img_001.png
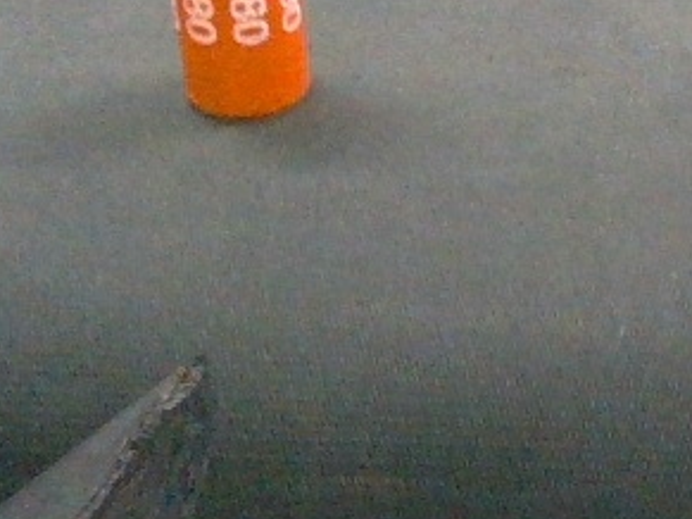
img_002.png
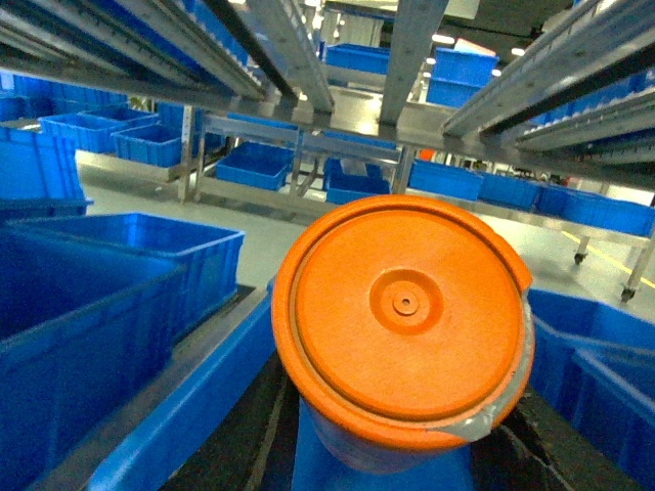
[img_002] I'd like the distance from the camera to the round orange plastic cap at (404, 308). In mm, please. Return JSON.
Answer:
{"answer_mm": 66}
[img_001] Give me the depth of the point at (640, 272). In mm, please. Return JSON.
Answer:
{"answer_mm": 264}
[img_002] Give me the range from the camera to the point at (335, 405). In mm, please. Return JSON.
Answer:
{"answer_mm": 62}
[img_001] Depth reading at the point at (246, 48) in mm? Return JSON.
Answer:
{"answer_mm": 334}
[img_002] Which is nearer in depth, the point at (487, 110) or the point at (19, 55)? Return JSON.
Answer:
{"answer": "point at (487, 110)"}
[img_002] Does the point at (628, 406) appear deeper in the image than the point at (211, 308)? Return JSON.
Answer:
{"answer": false}
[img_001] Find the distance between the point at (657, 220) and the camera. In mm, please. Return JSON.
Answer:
{"answer_mm": 283}
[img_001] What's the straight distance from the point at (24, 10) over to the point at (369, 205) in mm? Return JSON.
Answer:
{"answer_mm": 235}
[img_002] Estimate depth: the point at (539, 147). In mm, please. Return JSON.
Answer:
{"answer_mm": 842}
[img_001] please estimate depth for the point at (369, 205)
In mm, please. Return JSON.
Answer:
{"answer_mm": 299}
